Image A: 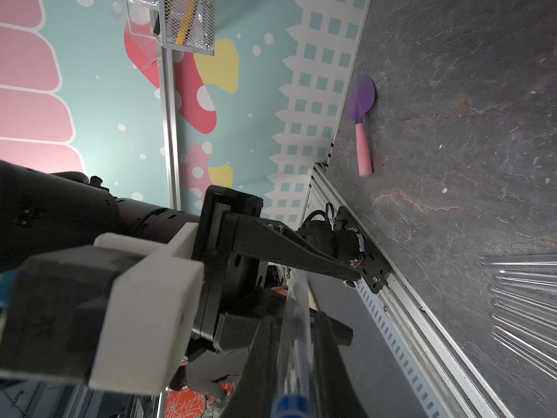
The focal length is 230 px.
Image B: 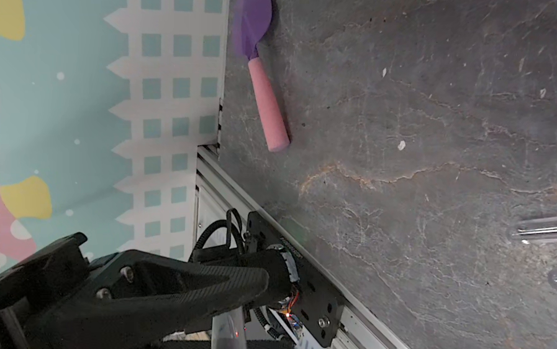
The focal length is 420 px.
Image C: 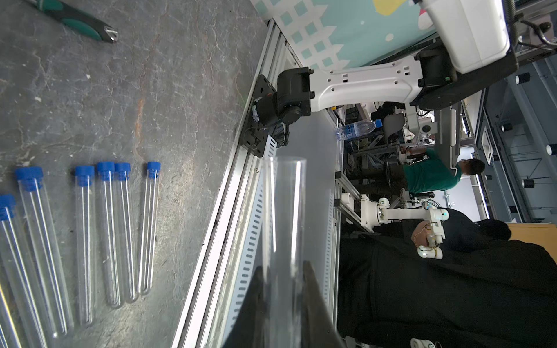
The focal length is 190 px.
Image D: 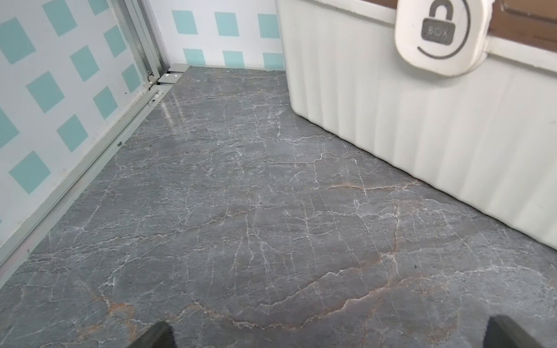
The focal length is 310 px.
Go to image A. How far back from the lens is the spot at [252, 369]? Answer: 7.1 centimeters
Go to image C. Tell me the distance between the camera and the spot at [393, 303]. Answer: 68.0 centimeters
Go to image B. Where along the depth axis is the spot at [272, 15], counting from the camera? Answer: 51.6 centimeters
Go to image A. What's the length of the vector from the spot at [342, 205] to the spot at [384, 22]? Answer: 35.9 centimeters
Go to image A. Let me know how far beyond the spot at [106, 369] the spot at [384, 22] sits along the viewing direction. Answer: 36.7 centimeters
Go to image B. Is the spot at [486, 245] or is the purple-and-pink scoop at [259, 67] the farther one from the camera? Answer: the purple-and-pink scoop at [259, 67]
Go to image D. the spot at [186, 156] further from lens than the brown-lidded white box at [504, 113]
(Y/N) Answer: Y
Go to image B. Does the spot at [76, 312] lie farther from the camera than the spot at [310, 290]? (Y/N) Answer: N
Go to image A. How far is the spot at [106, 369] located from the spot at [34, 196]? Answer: 11.3 centimeters
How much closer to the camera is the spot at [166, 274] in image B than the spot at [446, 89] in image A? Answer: 14.1 centimeters
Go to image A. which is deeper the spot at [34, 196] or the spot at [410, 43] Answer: the spot at [410, 43]
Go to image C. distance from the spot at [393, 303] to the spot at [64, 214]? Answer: 87.7 centimeters
